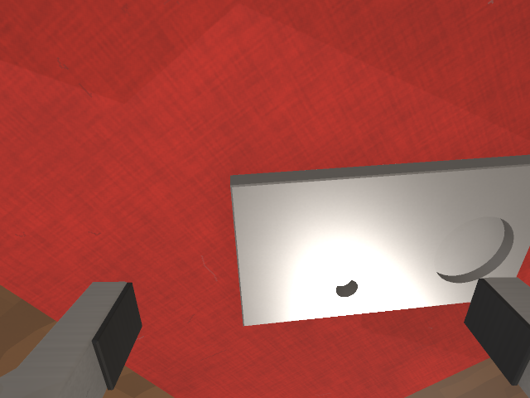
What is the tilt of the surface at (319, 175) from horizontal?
89°
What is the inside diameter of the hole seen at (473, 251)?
3.2 centimeters
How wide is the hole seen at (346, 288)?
0.9 centimeters
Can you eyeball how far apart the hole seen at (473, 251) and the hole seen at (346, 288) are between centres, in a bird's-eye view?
5.1 centimeters
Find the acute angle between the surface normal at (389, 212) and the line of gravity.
0°
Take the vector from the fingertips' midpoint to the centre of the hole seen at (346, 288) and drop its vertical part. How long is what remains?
3.5 centimeters
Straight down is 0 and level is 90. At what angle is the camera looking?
27°
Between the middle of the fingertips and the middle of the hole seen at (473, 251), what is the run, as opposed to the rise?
7.5 centimeters
